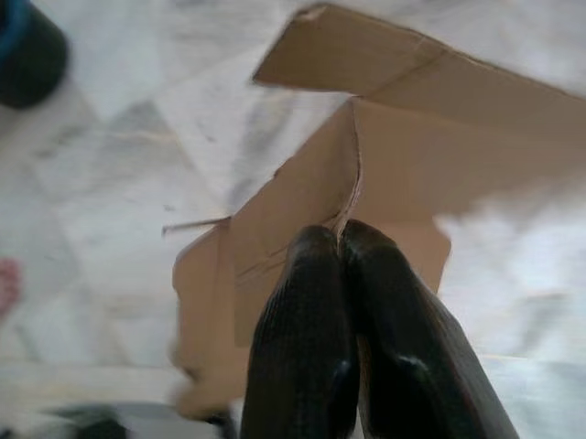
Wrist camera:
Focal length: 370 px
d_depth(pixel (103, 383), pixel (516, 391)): 8 inches
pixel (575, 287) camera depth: 24 inches
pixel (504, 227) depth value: 25 inches
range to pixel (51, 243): 33 inches
